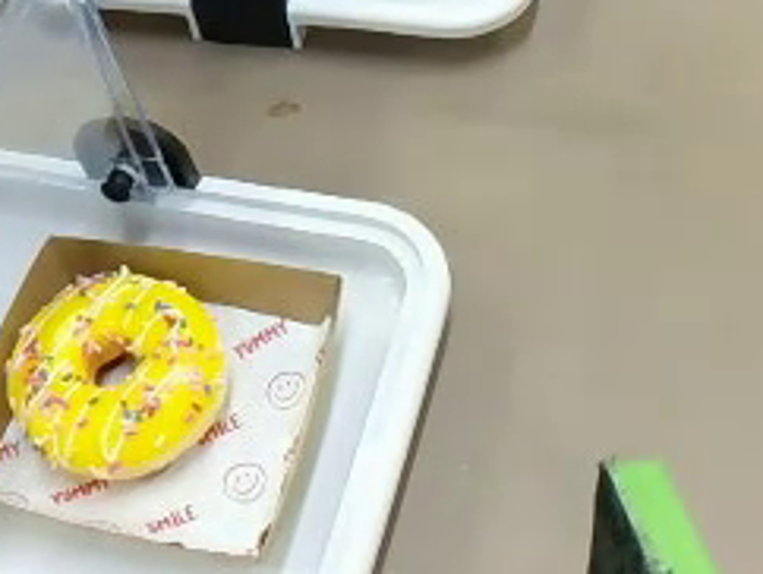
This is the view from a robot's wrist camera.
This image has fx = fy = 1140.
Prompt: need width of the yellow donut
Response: 90 mm

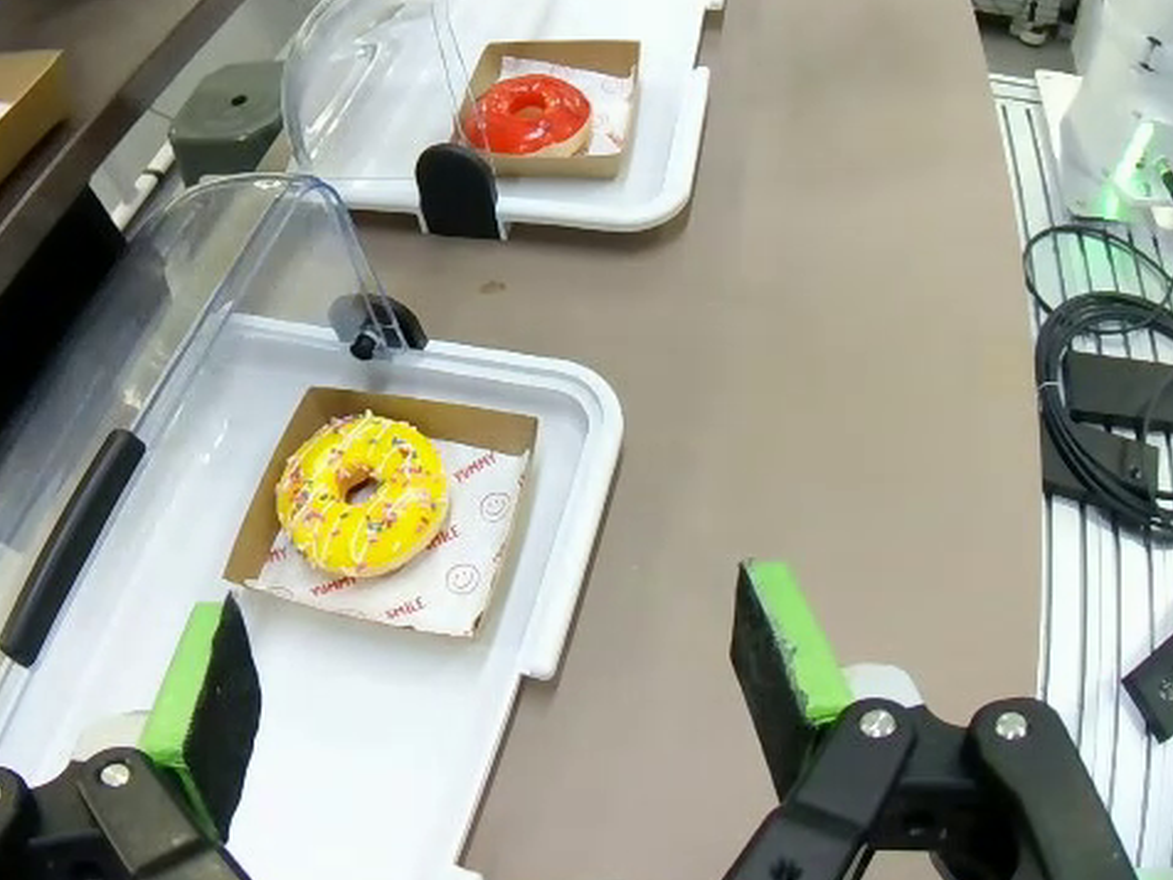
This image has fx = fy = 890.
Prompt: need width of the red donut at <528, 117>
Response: 84 mm

